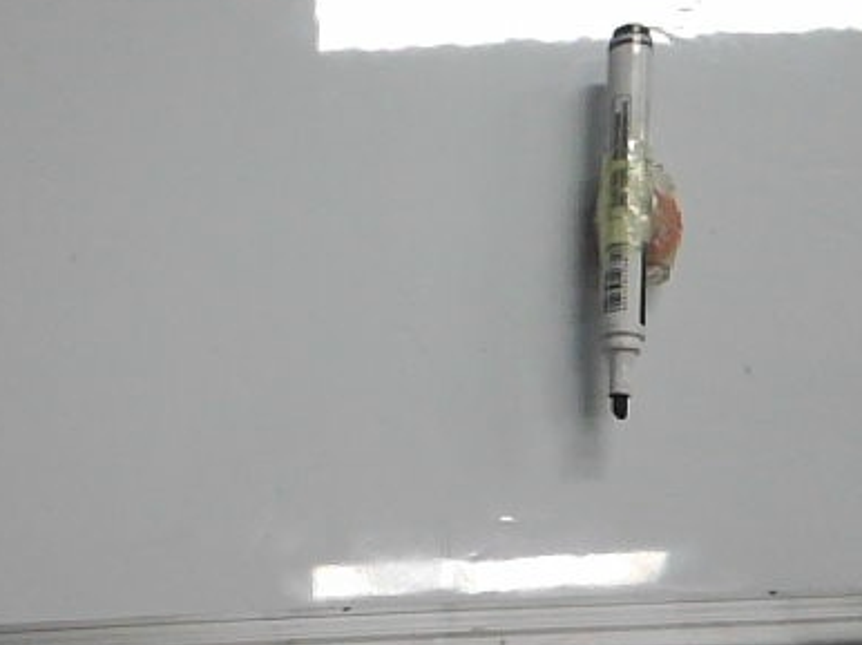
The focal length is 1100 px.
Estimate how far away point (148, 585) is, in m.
0.340
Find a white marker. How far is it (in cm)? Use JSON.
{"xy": [624, 197], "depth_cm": 35.6}
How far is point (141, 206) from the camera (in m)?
0.368
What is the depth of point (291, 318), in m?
0.363
